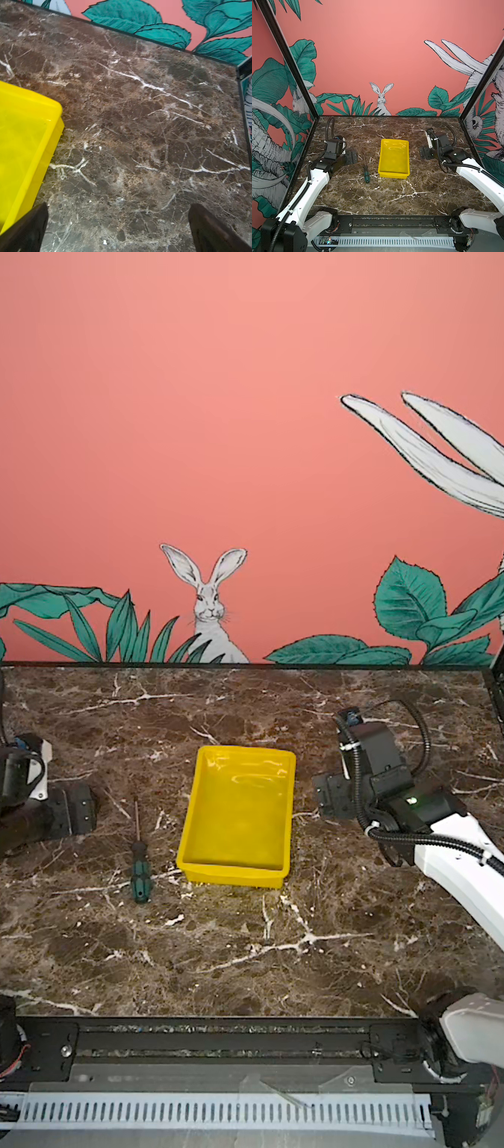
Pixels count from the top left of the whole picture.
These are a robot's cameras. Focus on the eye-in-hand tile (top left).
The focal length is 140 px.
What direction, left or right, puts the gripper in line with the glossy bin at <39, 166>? Hmm, left.
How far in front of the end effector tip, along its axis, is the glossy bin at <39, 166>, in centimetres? Still 10.1 cm.
